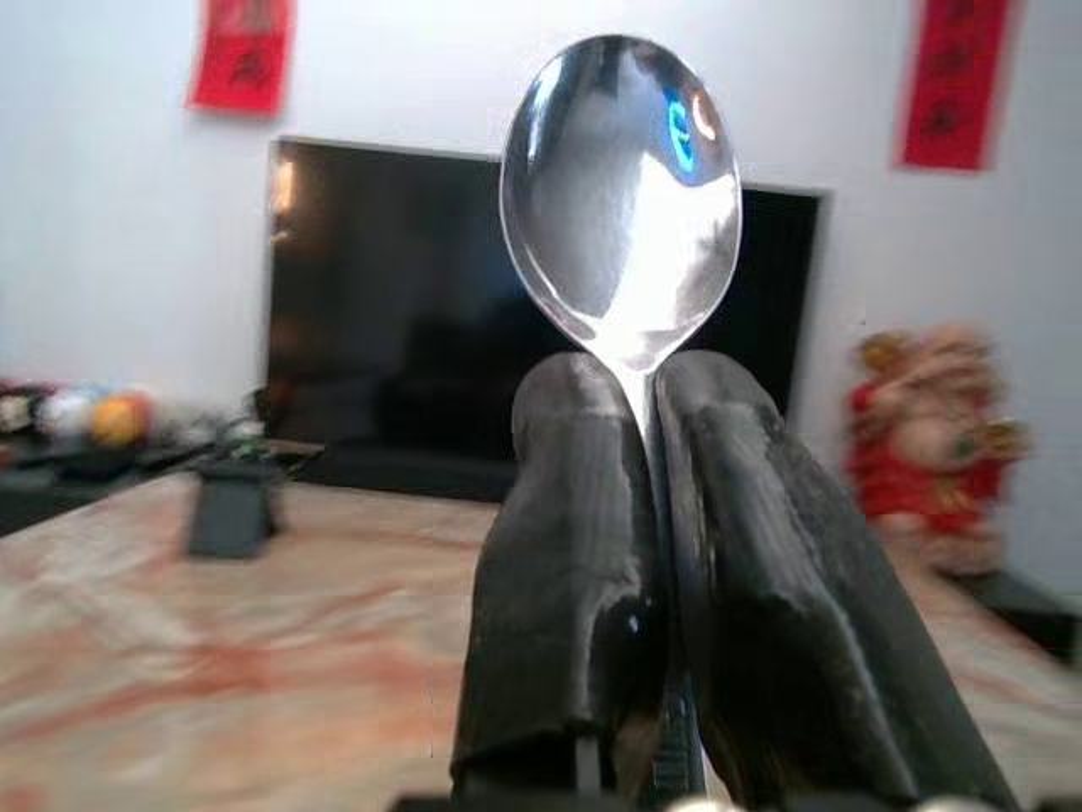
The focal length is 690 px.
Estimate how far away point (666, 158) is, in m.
0.11
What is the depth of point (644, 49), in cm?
11.2
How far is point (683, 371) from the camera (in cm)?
8.7
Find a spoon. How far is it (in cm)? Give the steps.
Location: (624, 205)
Opposite edges: (525, 282), (724, 292)
Apparent span = sqrt((724 - 525)**2 + (292 - 282)**2) = 199 px
Actual span ~ 3.1 cm
Distance = focal length * actual span / apparent span = 690 * 3.1 / 199 = 10.7 cm
